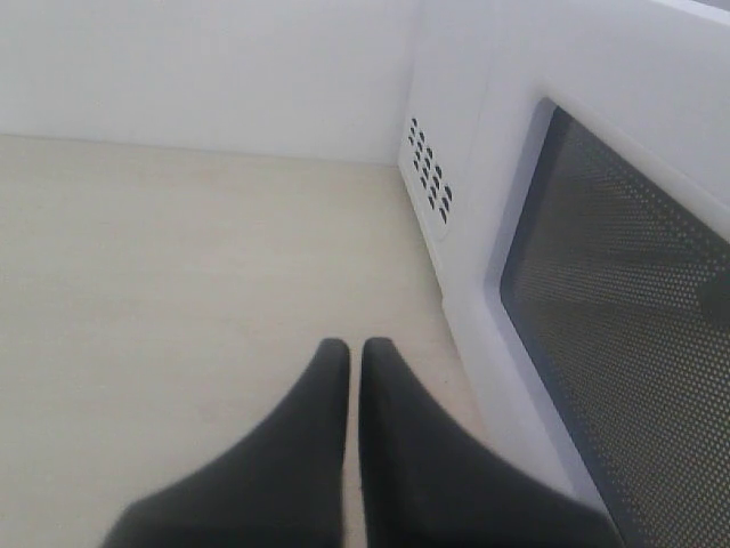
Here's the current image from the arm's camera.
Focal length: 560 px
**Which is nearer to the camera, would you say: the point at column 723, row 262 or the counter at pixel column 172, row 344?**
point at column 723, row 262

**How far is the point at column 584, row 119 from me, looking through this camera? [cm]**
24.8

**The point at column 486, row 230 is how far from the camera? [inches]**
14.4

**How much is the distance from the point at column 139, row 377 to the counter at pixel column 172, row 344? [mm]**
34

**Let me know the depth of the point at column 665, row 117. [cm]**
19.5

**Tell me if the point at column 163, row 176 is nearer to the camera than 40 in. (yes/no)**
Yes

